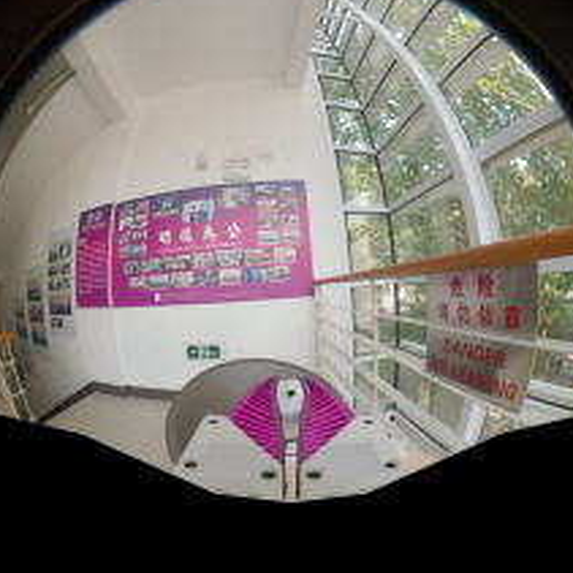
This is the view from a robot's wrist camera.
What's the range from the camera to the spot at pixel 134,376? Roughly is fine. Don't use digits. two hundred thirteen centimetres
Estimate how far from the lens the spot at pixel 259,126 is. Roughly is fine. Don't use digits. two hundred twenty-six centimetres
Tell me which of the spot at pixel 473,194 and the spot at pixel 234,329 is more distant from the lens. the spot at pixel 234,329
